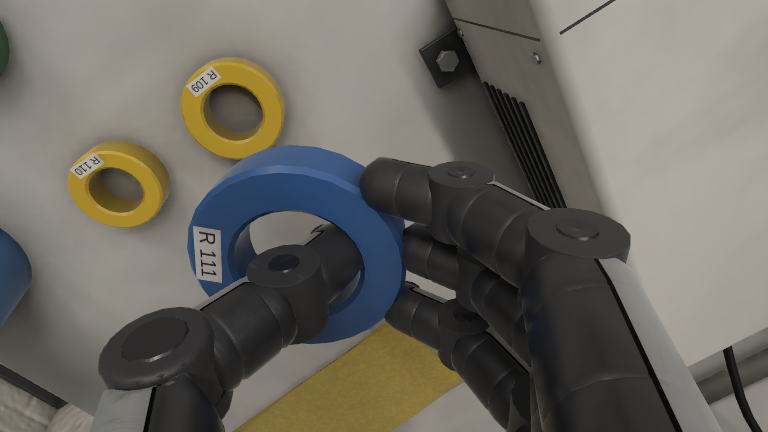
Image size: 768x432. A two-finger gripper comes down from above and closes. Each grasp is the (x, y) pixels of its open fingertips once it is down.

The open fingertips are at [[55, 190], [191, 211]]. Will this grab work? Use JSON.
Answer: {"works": true}

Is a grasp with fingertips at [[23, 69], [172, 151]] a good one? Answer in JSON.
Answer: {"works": false, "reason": "slips"}

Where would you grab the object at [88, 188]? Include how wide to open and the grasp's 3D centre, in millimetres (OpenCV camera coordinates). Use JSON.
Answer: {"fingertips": [[69, 142], [176, 214]], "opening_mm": 78, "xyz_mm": [-177, -24, 292]}

